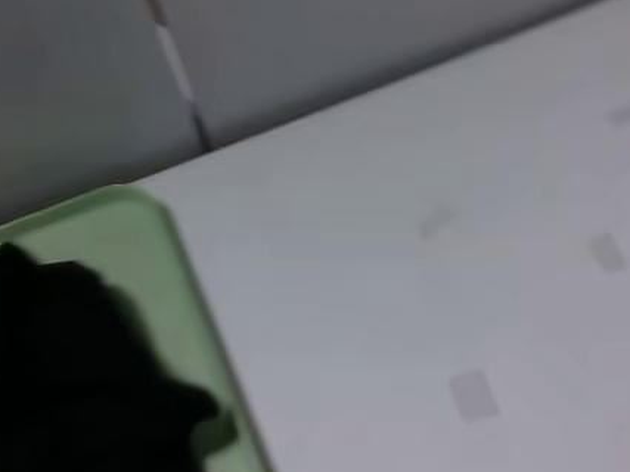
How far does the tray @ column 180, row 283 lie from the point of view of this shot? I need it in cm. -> 58.0
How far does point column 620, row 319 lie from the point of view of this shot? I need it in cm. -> 51.2
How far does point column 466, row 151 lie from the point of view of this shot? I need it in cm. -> 61.4
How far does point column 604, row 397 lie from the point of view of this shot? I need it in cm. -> 48.5
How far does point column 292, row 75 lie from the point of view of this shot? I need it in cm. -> 65.3
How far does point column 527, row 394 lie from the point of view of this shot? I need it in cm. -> 49.4
